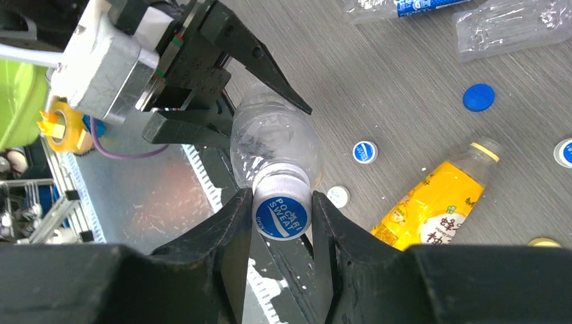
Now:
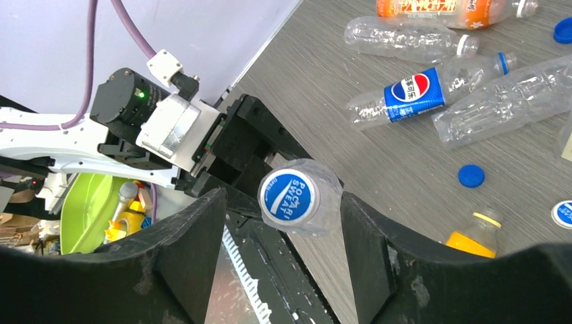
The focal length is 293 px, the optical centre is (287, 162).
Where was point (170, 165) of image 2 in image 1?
hidden
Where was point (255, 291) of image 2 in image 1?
[219, 200]
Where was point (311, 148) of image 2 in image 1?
[289, 41]
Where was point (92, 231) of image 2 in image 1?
[22, 122]
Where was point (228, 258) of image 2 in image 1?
[188, 163]
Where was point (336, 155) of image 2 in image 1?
[320, 54]
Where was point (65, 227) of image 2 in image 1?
out of view
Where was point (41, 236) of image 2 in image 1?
out of view
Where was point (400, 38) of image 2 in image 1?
out of view
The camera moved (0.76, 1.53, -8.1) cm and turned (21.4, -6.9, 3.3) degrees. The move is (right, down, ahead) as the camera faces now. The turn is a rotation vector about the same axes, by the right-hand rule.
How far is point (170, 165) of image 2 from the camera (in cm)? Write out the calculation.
In image 1: hidden, so can't triangulate
Depth by eye ≈ 36.7 cm
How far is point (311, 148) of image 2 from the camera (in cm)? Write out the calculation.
In image 1: (289, 41)
Lens distortion: small
With the camera's turn undone = (289, 41) rotated by (-21.4, 6.9, -3.3) degrees = (320, 155)
Disparity in x = 320 - 311 = 9 px, too small to triangulate
Depth by eye ≈ 56.3 cm
